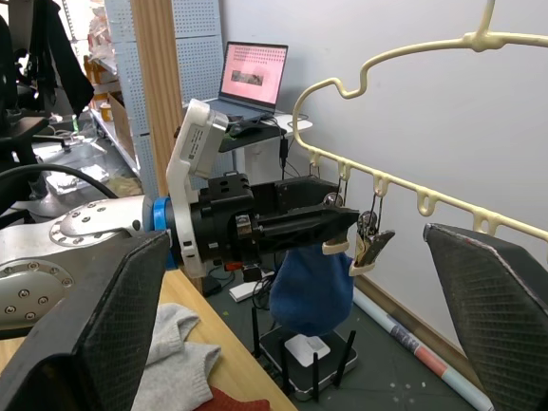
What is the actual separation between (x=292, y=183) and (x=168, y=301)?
300 millimetres

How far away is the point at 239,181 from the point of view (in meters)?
0.25

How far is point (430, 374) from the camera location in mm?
1115

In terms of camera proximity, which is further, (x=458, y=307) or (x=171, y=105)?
(x=171, y=105)

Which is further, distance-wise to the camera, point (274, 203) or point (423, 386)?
point (423, 386)

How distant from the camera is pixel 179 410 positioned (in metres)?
0.35

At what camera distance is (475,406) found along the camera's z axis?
3.369 feet

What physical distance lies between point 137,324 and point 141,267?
1.2 centimetres

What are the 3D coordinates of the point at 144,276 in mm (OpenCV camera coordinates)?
(-30, 17, 85)

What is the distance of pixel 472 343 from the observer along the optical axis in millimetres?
85

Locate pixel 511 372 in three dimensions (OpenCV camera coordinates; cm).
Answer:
(4.6, 3.2, 7.2)

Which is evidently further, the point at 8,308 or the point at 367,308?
the point at 367,308

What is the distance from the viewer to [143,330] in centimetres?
8.5

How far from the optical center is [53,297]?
21.6 cm

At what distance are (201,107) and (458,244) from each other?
16.6 centimetres

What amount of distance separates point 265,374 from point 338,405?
0.75 meters

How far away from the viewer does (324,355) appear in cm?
109.1
